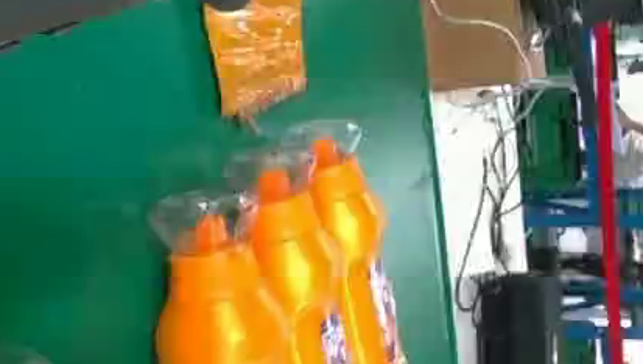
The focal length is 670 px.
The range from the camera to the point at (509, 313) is 1.030 m.
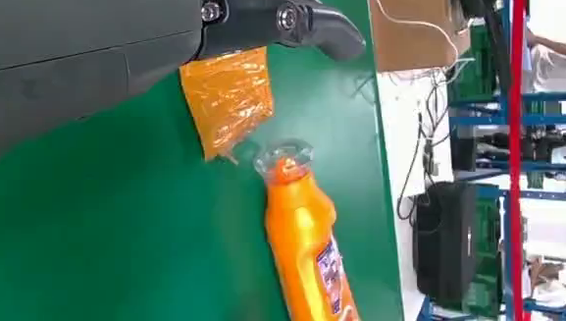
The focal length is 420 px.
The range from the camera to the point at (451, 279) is 0.985 m.
